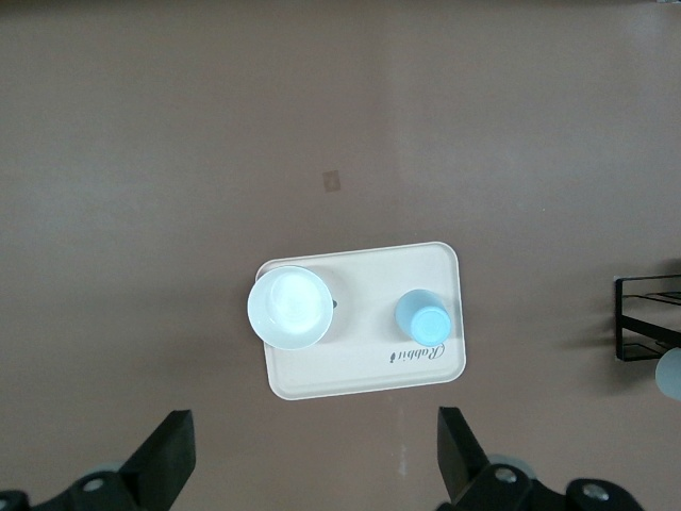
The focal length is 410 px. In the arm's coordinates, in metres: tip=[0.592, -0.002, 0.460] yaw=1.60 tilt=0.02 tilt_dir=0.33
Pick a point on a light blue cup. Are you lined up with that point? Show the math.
Light blue cup: at (421, 316)
Spot straight below the gripper: (335, 268)
Gap right in the image ≈ 0.113 m
Gap up in the image ≈ -0.055 m
Image right, in the arm's axes = (cos(yaw), sin(yaw)) = (cos(1.60), sin(1.60)) = (-0.029, 1.000)
Image up, in the arm's axes = (-sin(yaw), cos(yaw)) = (-1.000, -0.029)
Move = gap right · image right + gap up · image up = 0.113 · (-0.029, 1.000) + (-0.055) · (-1.000, -0.029) = (0.052, 0.115) m
Goal = tip + move = (0.592, -0.002) + (0.052, 0.115) = (0.644, 0.113) m
Length of the move = √(0.052² + 0.115²) = 0.126 m
Lined up (within 0.02 m)? 0.126 ≥ 0.02, so no
